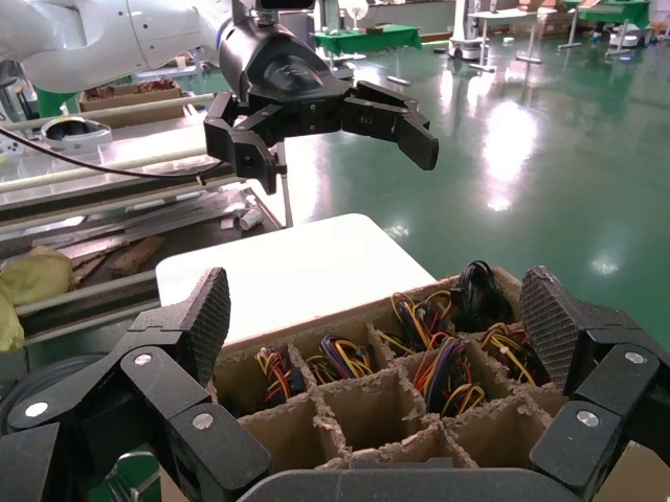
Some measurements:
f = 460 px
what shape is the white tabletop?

It looks like a flat rectangle with rounded corners.

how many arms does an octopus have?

Eight

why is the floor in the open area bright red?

The floor isn't red, it's green.

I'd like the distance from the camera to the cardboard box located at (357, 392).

473 millimetres

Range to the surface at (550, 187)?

2919 millimetres

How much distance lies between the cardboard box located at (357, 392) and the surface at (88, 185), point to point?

1091 millimetres

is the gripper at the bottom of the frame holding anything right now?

No, nothing between its fingers

